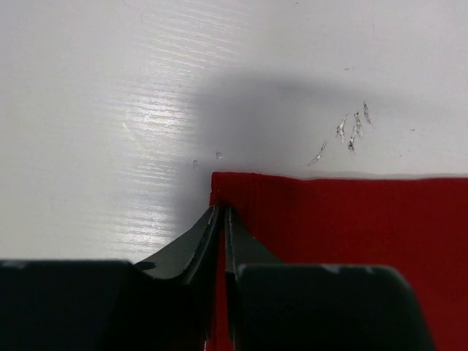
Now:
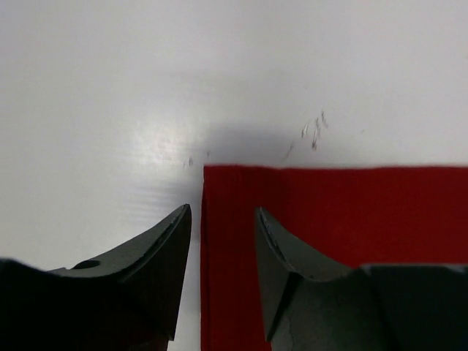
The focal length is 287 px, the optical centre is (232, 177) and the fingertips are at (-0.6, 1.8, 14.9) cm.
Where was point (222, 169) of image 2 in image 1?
[235, 176]
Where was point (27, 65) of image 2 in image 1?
out of view
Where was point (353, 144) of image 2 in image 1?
[400, 145]
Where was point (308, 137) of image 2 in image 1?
[346, 134]
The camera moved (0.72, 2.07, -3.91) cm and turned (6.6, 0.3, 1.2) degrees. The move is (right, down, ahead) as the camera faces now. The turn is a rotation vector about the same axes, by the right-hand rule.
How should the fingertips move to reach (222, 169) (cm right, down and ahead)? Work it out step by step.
Match in image 1: (235, 176)
Lens distortion: small
With the camera's turn undone = (235, 176) rotated by (-6.6, -0.3, -1.2) degrees = (234, 209)
Parallax in y = 209 - 169 = 40 px
Pixels from centre = 209 - 177 = 32 px
Depth = (focal length * move down - pixels from centre * move ahead) / parallax = (287 * 2.07 - 32 * (-3.91)) / 40 = (594.09 - (-125.12)) / 40 = 719.21 / 40 = 18.0 cm
Right of the camera = (x - centre x) * depth / focal length = (222 - 232) * 18.0 / 287 = -0.6 cm
Down from the camera = (y - centre y) * depth / focal length = (169 - 177) * 18.0 / 287 = -0.5 cm
From the fingertips = (right, down, depth) - fingertips = (-0.6, -0.5, 18.0) - (-0.6, 1.8, 14.9) = (0.0, -2.3, 3.1) cm
Between the fingers? no
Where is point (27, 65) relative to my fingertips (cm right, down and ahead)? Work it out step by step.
Match in image 1: out of view, so can't triangulate
Estimated depth: about 17.5 cm
Right of the camera: about -12.7 cm
Down from the camera: about -6.9 cm
From the fingertips = (right, down, depth) - fingertips = (-12.7, -6.9, 17.5) - (-0.6, 1.8, 14.9) = (-12.1, -8.7, 2.6) cm
Between the fingers? no
